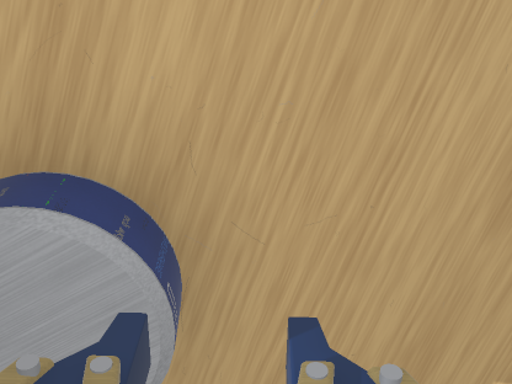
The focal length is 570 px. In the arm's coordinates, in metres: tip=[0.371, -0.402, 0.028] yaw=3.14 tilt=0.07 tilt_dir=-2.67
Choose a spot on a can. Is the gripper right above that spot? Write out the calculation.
Can: at (31, 282)
Going straight down, the gripper lands at: (222, 226)
Gap right in the picture ~ -0.054 m
Gap up in the picture ~ 0.000 m
Picture right, in the arm's axes = (cos(yaw), sin(yaw)) = (cos(3.14), sin(3.14)) = (-1.000, 0.002)
Picture up, in the arm's axes = (-sin(yaw), cos(yaw)) = (-0.002, -1.000)
Move = gap right * picture right + gap up * picture up = -0.054 * (-1.000, 0.002) + 0.000 * (-0.002, -1.000) = (0.054, 0.000) m
New position = tip + move = (0.371, -0.402) + (0.054, 0.000) = (0.425, -0.402) m
Length of the move = sqrt(0.054**2 + 0.000**2) = 0.054 m
Lined up (within 0.02 m)? 0.054 >= 0.02, so no
